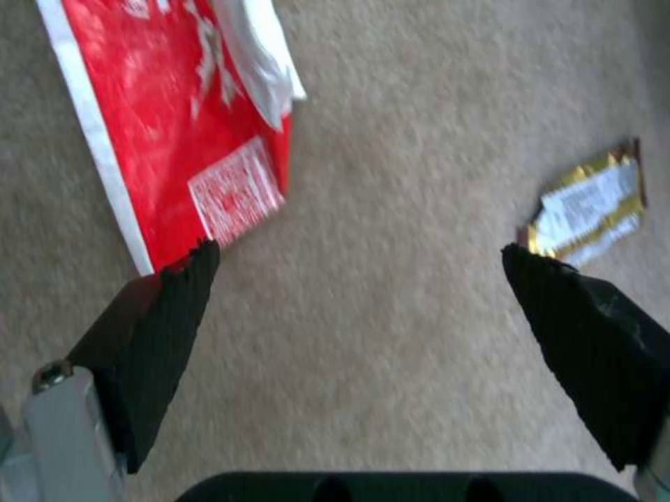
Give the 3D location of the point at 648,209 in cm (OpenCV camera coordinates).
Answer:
(39.0, -4.0, 42.2)

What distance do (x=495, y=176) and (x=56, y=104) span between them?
283mm

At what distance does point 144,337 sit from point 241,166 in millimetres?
100

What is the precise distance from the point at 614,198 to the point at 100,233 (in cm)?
45.2

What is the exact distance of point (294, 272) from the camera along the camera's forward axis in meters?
0.20

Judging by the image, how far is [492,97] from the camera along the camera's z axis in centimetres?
27.3

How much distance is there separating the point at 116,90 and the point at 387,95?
0.497 ft

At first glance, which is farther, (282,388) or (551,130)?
(551,130)

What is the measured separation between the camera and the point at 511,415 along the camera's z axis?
30.3 centimetres

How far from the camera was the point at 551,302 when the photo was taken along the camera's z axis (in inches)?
3.81

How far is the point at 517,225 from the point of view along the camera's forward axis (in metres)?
0.30

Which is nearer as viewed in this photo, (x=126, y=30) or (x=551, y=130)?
(x=126, y=30)

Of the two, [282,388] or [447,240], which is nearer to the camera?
[282,388]

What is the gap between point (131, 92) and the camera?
14.1cm

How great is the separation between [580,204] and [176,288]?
360 mm

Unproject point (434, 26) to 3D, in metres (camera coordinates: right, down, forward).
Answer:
(0.070, -0.119, 0.240)

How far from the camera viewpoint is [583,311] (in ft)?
0.28

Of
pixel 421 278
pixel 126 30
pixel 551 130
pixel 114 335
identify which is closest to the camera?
pixel 114 335

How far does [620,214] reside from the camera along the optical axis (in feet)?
1.23

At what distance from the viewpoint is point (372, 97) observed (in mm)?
217

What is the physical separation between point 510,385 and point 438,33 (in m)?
0.23

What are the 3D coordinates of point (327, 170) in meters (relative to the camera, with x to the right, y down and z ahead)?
(-0.004, -0.037, 0.204)

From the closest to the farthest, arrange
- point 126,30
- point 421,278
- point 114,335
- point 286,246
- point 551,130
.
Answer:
1. point 114,335
2. point 126,30
3. point 286,246
4. point 421,278
5. point 551,130
